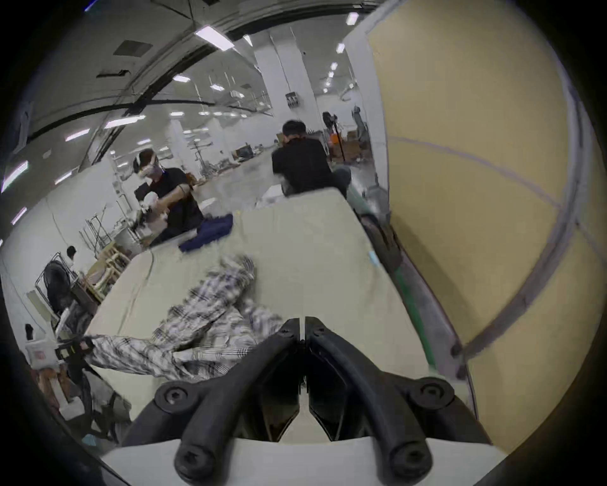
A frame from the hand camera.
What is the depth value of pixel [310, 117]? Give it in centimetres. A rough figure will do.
From the lens, pixel [310, 117] is about 346 centimetres away.
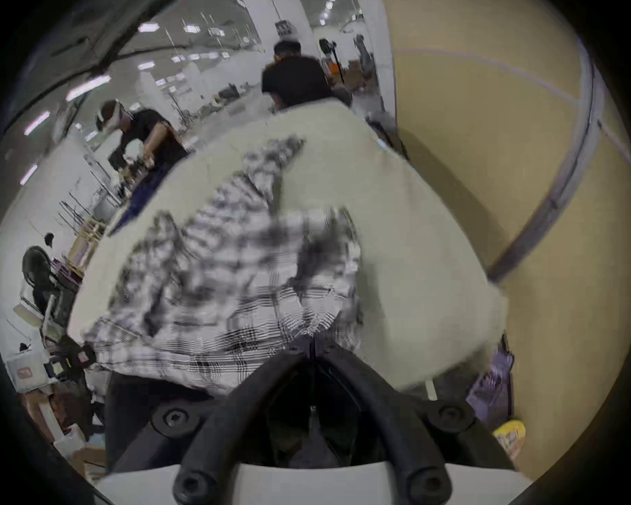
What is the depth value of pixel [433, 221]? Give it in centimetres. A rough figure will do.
From the lens, pixel [433, 221] is about 26 centimetres away.
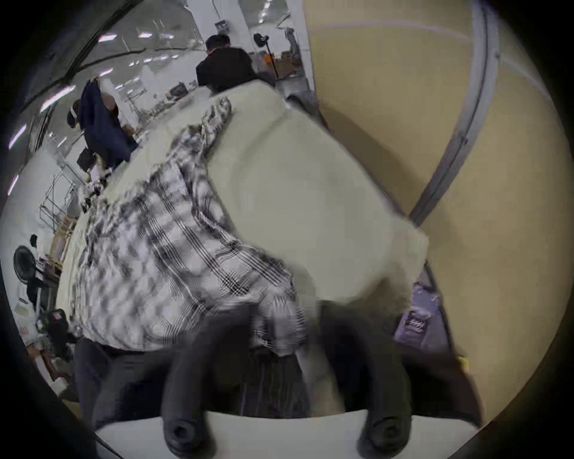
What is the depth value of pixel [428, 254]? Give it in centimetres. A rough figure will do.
From the lens, pixel [428, 254] is about 49 centimetres away.
